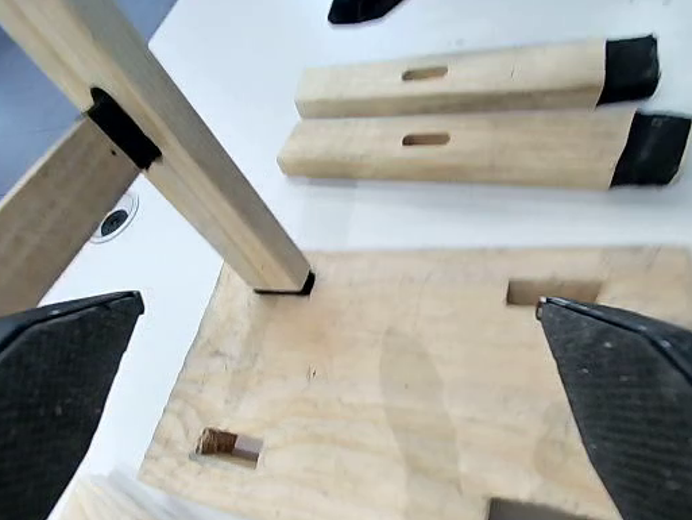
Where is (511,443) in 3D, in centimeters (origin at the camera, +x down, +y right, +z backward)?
(6.5, 5.9, -14.1)

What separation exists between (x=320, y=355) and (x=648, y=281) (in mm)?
135

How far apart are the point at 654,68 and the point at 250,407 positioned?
275 millimetres

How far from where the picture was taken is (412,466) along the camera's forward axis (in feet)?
0.482

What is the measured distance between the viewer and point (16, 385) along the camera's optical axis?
0.228 ft

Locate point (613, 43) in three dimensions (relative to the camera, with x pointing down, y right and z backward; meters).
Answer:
(-0.124, 0.154, -0.242)

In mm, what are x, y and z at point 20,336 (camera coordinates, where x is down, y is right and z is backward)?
(13, -55, -69)

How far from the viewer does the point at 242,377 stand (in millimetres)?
194

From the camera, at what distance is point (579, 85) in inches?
9.13

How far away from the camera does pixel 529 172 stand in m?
0.221

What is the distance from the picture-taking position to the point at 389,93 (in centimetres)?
27.8

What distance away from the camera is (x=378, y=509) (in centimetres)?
14.3

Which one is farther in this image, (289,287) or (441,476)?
(289,287)

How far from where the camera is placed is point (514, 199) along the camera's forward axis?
0.226 meters

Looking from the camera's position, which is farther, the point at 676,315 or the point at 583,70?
the point at 583,70

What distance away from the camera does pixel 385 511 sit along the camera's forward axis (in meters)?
0.142

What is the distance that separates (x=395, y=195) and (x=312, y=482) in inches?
6.65

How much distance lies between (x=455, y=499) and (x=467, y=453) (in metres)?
0.016

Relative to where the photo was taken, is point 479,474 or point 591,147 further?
point 591,147

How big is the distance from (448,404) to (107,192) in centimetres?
15.2

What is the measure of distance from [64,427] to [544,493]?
13.8 centimetres
